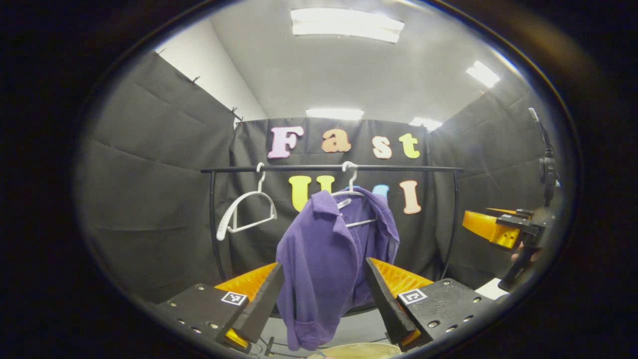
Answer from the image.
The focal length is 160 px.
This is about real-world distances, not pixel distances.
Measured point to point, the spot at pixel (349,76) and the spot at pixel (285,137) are 1.8 metres apart.
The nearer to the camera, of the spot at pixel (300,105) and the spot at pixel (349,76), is the spot at pixel (349,76).
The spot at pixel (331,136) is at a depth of 1.3 metres.
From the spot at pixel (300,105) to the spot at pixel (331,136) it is 2.0 metres.
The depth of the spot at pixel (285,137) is 1.3 metres.
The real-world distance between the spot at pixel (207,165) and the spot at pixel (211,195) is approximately 0.7 metres.
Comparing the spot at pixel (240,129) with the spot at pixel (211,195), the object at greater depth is the spot at pixel (240,129).
